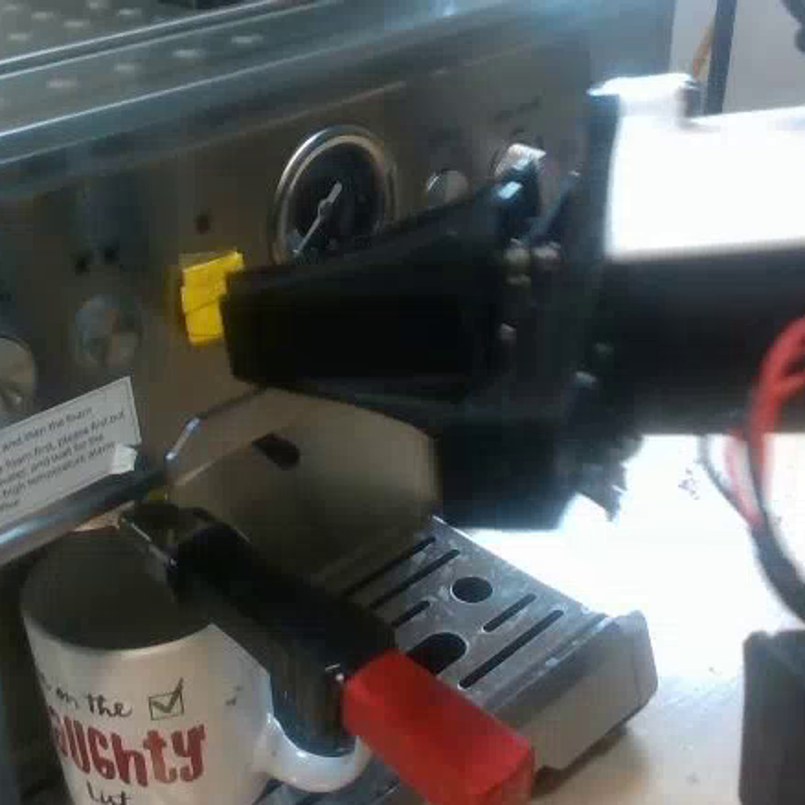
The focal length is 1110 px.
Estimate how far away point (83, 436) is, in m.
0.268
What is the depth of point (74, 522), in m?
0.276
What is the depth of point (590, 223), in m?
0.202
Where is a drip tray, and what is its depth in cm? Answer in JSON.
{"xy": [565, 671], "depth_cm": 47.2}
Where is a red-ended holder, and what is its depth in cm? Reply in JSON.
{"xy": [449, 748], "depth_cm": 25.6}
